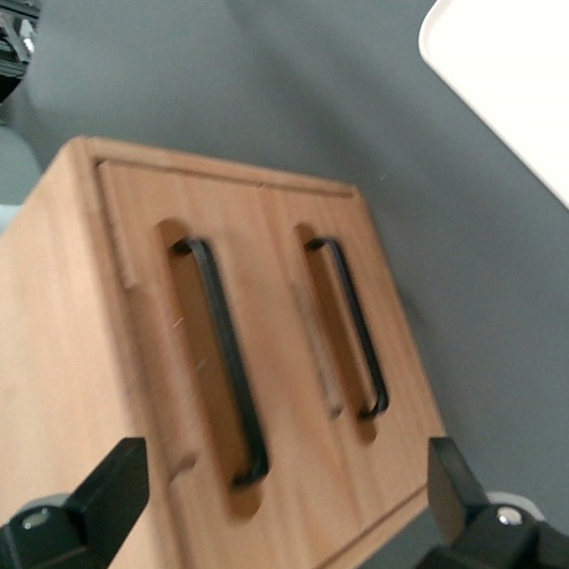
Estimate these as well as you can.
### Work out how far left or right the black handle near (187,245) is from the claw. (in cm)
left 7.9 centimetres

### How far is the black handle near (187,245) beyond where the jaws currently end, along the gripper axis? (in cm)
18.7 centimetres

